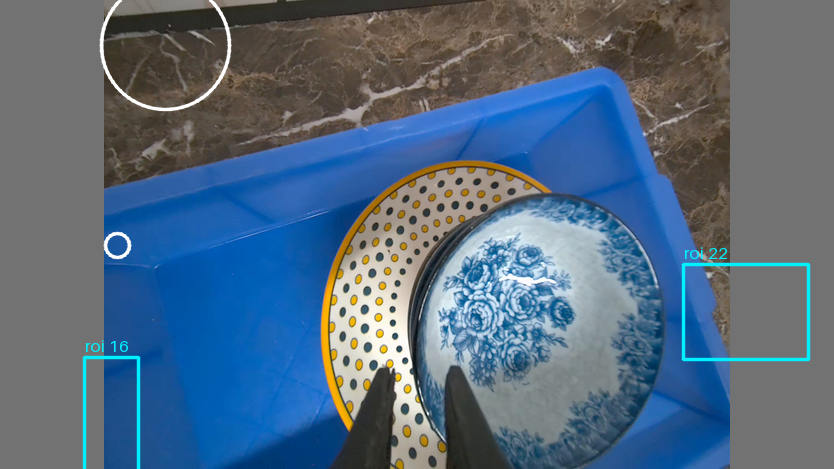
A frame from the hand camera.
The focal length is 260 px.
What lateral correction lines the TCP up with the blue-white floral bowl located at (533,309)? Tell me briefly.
Around 2.8 in right.
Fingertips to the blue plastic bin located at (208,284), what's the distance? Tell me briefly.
Close to 7.6 in.
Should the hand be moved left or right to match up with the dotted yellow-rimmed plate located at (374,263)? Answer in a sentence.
For the dotted yellow-rimmed plate located at (374,263), it's left.
